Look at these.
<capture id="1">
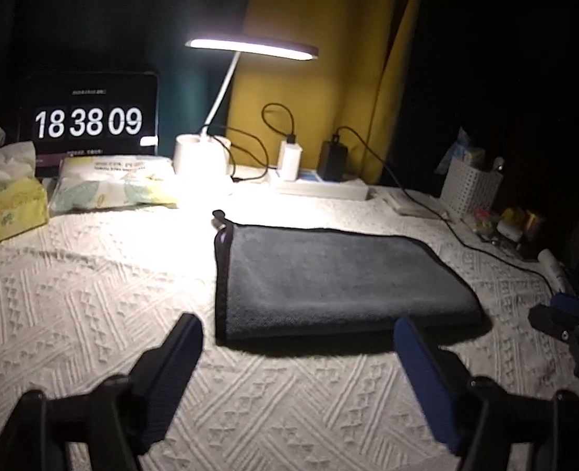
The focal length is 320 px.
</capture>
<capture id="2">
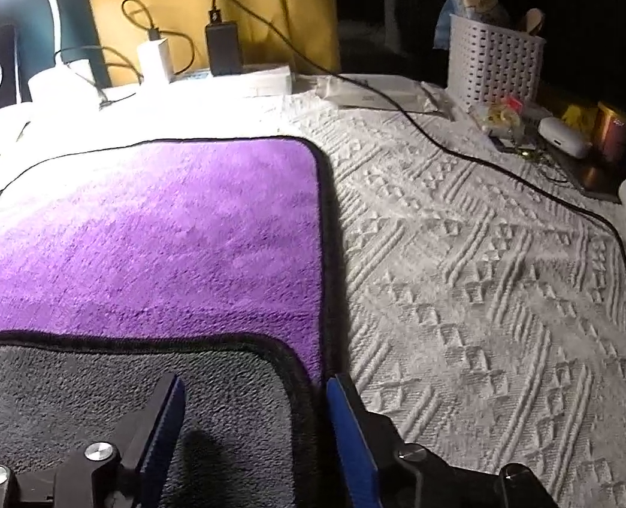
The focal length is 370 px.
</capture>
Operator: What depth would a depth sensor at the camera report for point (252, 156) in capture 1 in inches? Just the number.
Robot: 23.6
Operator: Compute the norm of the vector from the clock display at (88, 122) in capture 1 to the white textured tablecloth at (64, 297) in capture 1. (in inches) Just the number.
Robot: 12.7
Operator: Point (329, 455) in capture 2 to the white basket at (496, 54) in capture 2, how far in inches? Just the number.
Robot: 16.7
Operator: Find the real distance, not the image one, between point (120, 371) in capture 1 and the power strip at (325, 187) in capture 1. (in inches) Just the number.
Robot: 17.9
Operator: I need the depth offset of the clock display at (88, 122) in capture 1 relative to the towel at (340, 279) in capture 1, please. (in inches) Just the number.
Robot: 2.9
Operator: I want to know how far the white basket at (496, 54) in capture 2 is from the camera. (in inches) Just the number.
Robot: 13.2
